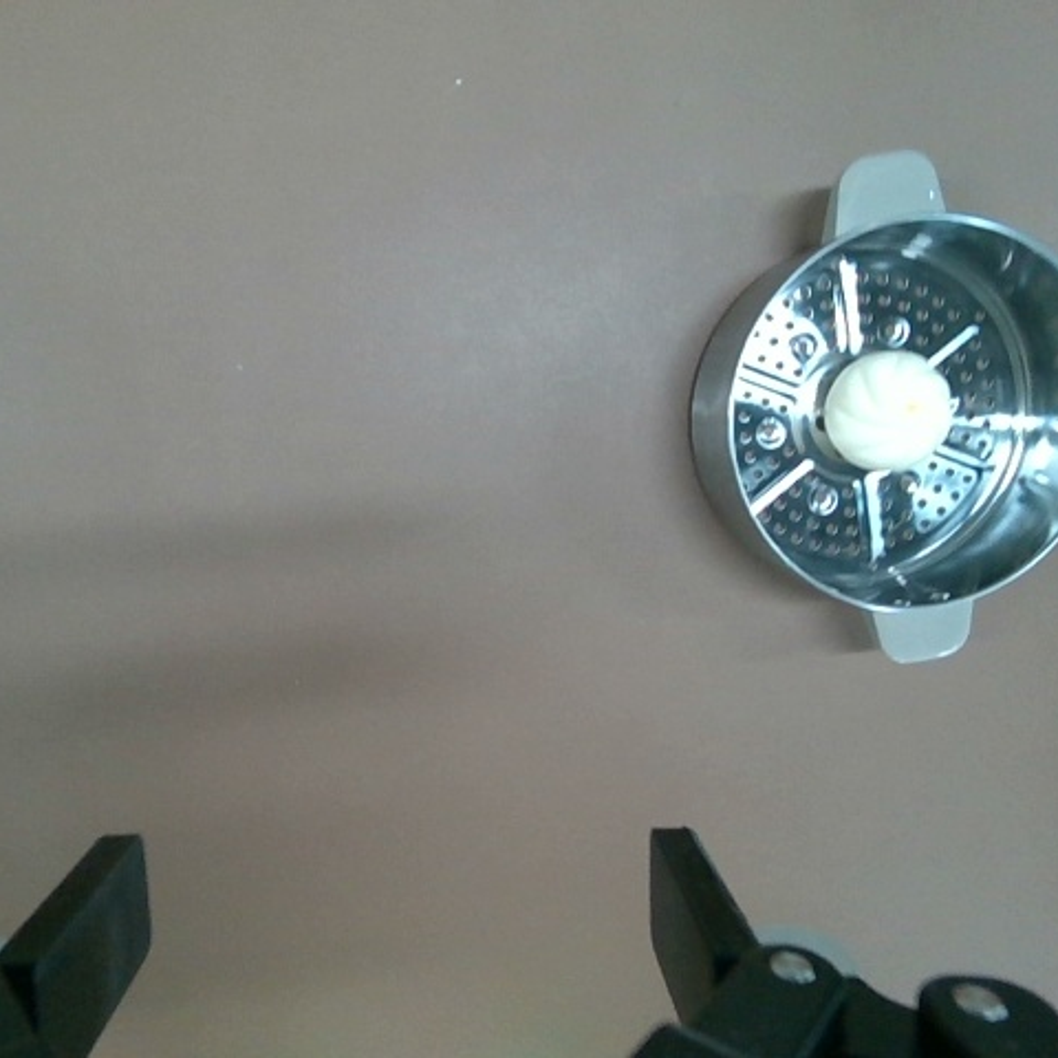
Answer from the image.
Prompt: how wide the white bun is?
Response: 7.6 centimetres

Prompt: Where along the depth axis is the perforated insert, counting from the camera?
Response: 58.4 centimetres

